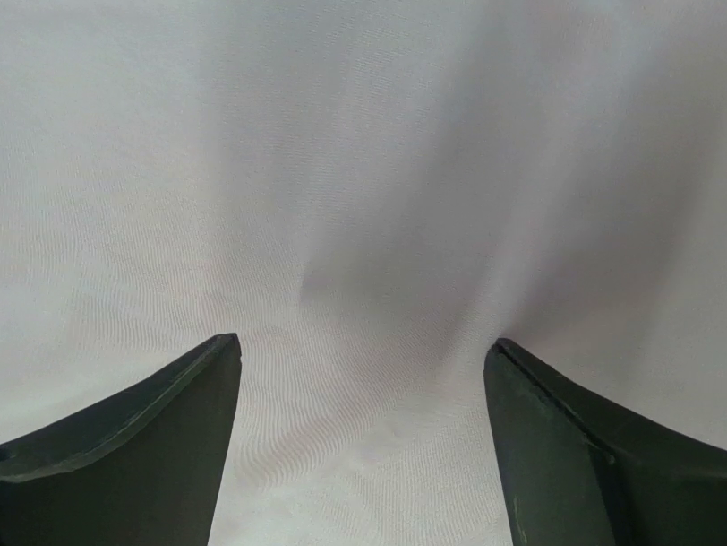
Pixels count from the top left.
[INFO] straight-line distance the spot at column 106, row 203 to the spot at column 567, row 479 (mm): 163
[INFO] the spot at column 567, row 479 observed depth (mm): 89
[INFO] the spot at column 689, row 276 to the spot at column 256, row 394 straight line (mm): 134
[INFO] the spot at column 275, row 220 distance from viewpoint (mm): 169
